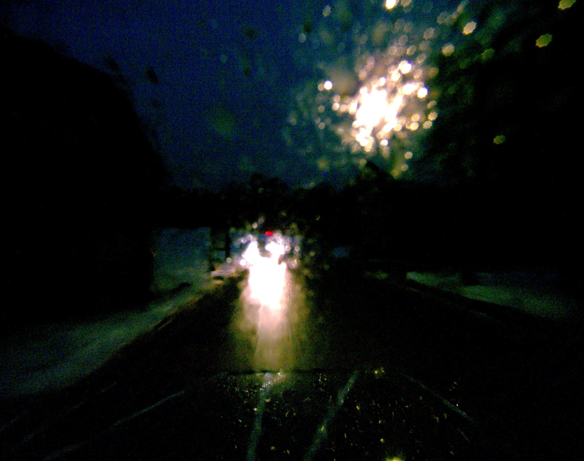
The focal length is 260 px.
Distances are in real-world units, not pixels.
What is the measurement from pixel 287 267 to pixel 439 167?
332 inches

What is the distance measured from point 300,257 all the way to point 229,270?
8.66 metres

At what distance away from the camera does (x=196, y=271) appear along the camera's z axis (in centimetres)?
1271

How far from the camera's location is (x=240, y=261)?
17.5 metres

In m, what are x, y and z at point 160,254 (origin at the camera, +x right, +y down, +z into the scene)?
(-9.03, 1.66, 16.80)

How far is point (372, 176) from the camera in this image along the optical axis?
27087mm

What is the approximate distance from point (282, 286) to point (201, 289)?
2752 millimetres

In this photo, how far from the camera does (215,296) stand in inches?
298

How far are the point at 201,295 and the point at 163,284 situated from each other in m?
2.99

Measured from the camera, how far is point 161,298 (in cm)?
765

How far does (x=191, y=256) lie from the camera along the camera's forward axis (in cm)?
1805

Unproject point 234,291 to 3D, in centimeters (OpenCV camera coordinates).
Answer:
(-192, 204, 836)

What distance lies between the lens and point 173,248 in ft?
67.2

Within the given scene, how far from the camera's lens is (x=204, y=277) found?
10676 millimetres

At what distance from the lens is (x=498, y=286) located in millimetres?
9544

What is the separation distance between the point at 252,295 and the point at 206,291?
1.58 m

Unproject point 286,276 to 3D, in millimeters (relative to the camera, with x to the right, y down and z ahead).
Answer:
(-223, 1947, 10654)

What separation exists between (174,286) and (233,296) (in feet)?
10.5
